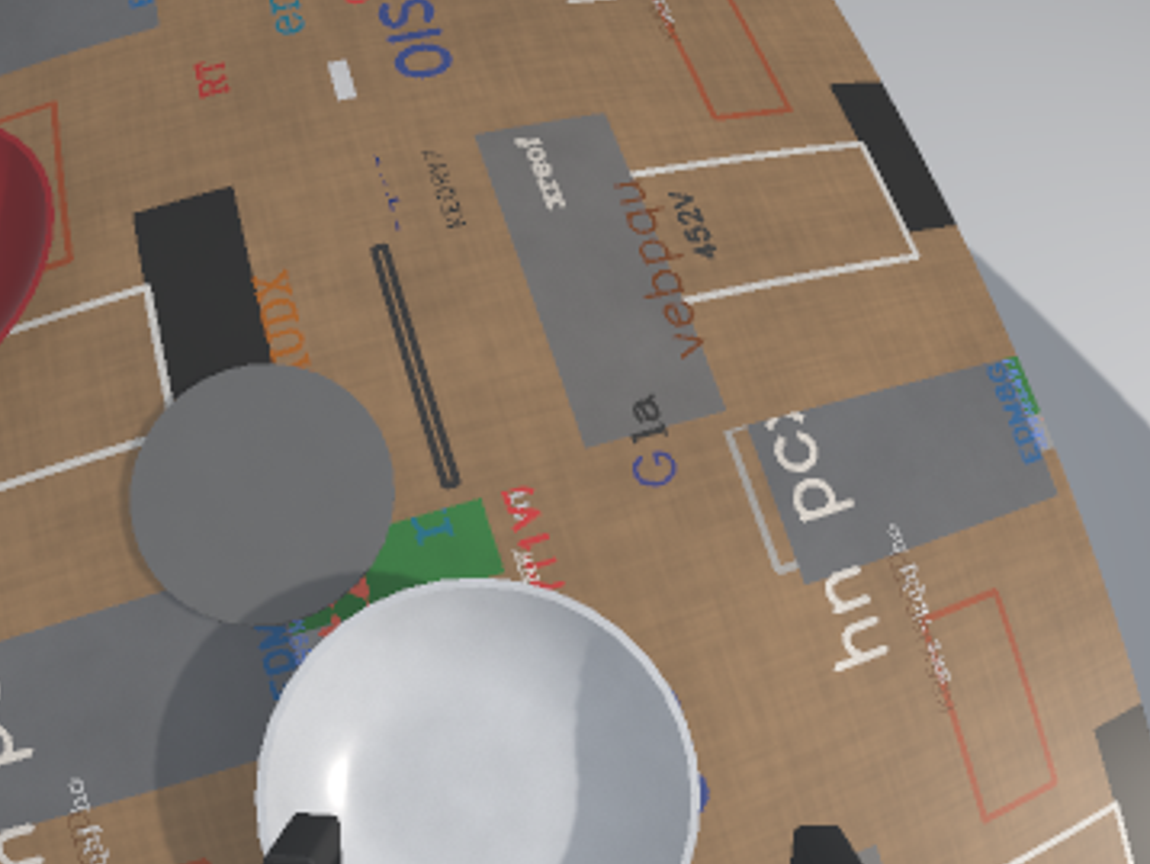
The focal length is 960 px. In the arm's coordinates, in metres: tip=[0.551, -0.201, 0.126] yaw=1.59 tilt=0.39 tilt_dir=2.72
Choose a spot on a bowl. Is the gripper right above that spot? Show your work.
Bowl: pixel (486, 794)
Spot straight below the gripper: (491, 811)
Offset right in the image: about -0.002 m
Offset up in the image: about 0.005 m
Image right, in the arm's axes = (cos(yaw), sin(yaw)) = (cos(1.59), sin(1.59)) = (-0.019, 1.000)
Image up, in the arm's axes = (-sin(yaw), cos(yaw)) = (-1.000, -0.019)
Move = offset right * image right + offset up * image up = -0.002 * (-0.019, 1.000) + 0.005 * (-1.000, -0.019) = (-0.005, -0.002) m
New position = tip + move = (0.551, -0.201) + (-0.005, -0.002) = (0.546, -0.203) m
Distance to move = sqrt((-0.005)^2 + (-0.002)^2) = 0.005 m
Lined up (within 0.02 m)? 0.005 < 0.02, so yes
